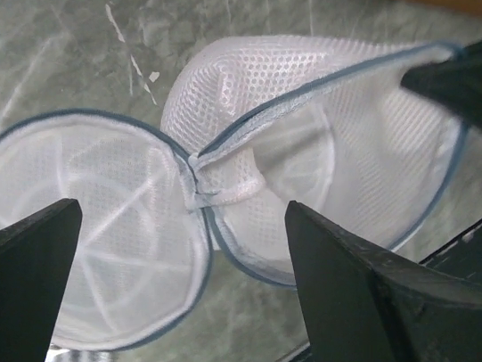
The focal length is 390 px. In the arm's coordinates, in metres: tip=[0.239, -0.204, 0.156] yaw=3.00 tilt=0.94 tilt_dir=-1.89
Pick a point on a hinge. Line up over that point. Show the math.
Hinge: at (204, 200)
Where the gripper would land: (154, 194)
Gap right in the image ≈ 0.026 m
Gap up in the image ≈ -0.001 m
Image right, in the arm's axes = (cos(yaw), sin(yaw)) = (cos(3.00), sin(3.00)) = (-0.990, 0.141)
Image up, in the arm's axes = (-sin(yaw), cos(yaw)) = (-0.141, -0.990)
Move = gap right · image right + gap up · image up = 0.026 · (-0.990, 0.141) + (-0.001) · (-0.141, -0.990) = (-0.026, 0.005) m
Target = tip + move = (0.239, -0.204) + (-0.026, 0.005) = (0.213, -0.199) m
Length of the move = √((-0.026)² + 0.005²) = 0.026 m
Lined up already (within 0.02 m)? 0.026 ≥ 0.02, so no
